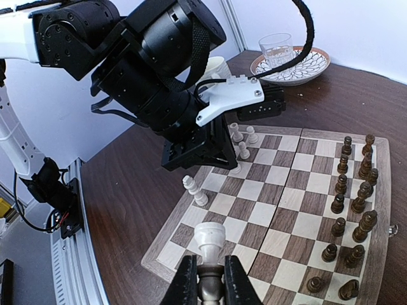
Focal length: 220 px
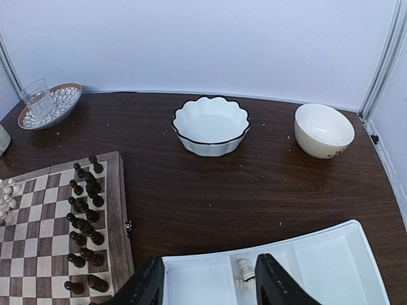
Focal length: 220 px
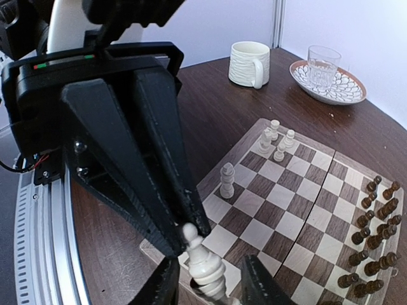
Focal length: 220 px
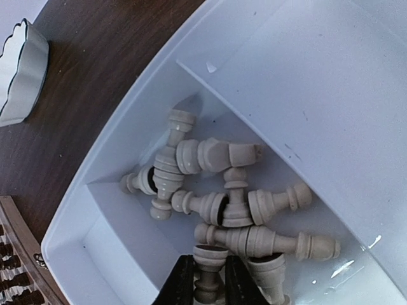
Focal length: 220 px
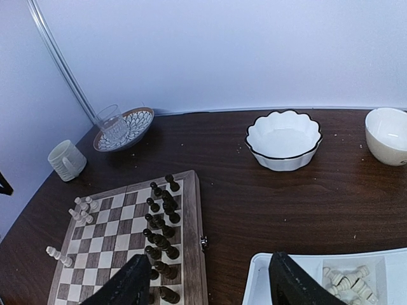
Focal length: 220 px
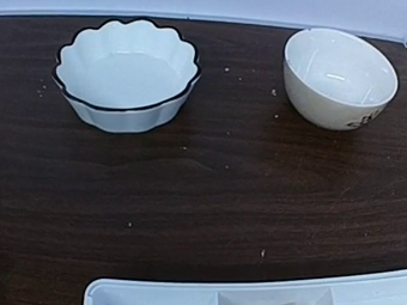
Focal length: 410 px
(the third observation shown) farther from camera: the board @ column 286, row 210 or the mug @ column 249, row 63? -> the mug
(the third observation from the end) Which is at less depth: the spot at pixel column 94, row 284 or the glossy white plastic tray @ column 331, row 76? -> the glossy white plastic tray @ column 331, row 76
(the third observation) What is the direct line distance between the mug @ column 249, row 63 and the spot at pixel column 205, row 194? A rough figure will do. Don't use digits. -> thirty-one centimetres
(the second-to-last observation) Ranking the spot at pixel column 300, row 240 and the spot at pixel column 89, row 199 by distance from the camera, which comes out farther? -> the spot at pixel column 89, row 199
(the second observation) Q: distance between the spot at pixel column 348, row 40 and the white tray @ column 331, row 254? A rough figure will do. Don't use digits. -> forty-five centimetres
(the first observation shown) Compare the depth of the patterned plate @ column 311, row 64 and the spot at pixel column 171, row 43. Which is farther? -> the patterned plate @ column 311, row 64
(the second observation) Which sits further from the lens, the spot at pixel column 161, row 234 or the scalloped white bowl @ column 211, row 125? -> the scalloped white bowl @ column 211, row 125
